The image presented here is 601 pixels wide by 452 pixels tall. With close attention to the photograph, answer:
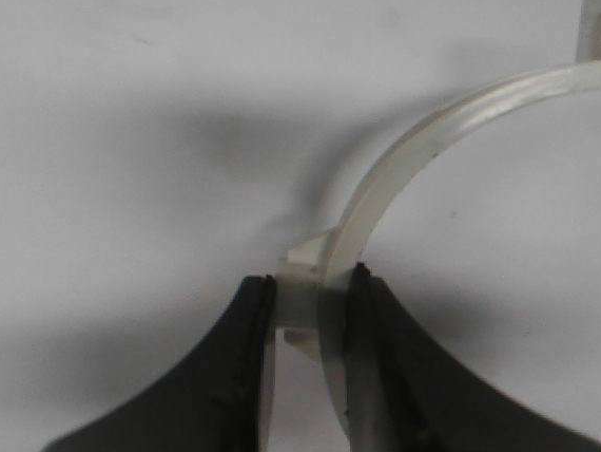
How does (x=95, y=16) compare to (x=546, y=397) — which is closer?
(x=95, y=16)

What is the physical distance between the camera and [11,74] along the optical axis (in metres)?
0.15

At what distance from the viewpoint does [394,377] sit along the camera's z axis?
0.08 metres

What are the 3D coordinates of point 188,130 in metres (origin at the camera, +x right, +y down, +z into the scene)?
(-0.036, -0.030, 0.164)

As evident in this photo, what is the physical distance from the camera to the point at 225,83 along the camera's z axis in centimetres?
16.5

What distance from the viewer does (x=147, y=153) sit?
6.38 inches

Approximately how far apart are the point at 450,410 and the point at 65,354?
131 mm

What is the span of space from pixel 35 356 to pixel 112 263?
0.04 meters

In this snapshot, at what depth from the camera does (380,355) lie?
8.9cm

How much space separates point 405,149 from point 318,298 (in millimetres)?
42

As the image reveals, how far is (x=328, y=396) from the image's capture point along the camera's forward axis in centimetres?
18.2

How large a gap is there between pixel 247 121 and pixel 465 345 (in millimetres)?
110

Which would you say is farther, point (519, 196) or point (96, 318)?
point (519, 196)

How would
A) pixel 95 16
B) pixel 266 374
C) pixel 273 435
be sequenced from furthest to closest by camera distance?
pixel 273 435 → pixel 95 16 → pixel 266 374

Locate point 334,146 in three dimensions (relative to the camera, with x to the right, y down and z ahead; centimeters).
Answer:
(1.2, -2.7, 17.4)

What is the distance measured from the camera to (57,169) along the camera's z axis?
0.16 metres

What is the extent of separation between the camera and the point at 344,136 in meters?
0.17

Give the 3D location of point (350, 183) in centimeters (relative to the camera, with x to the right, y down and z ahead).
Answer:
(1.7, -1.5, 17.6)

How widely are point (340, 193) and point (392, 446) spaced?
11.0 centimetres

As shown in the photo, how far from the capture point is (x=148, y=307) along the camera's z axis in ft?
0.55

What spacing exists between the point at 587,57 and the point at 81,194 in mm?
146

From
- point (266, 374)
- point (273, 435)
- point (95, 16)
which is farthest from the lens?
point (273, 435)

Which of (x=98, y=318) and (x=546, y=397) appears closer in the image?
(x=98, y=318)
